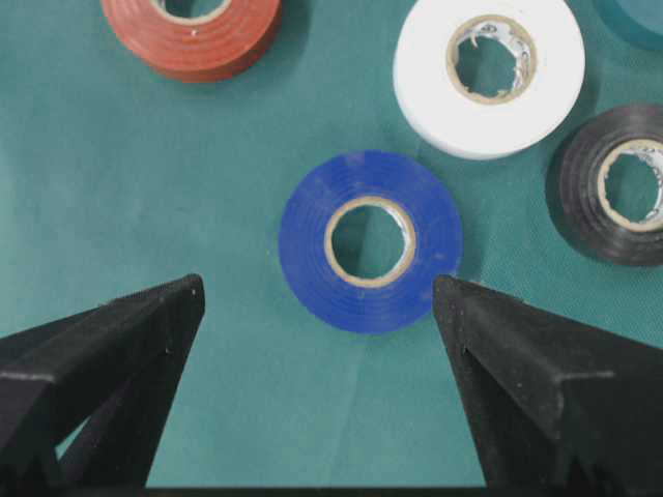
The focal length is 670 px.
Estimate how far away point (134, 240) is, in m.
0.287
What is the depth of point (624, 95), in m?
0.279
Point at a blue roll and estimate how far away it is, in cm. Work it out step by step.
Pixel: (390, 181)
Edge pixels: (317, 315), (421, 166)
Span in pixels = sqrt((421 - 317)^2 + (315 - 166)^2) = 182 px
True span: about 7.2 cm
Depth = focal length * true span / span in pixels = 670 * 7.2 / 182 = 26.5 cm
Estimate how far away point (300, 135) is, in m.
0.284
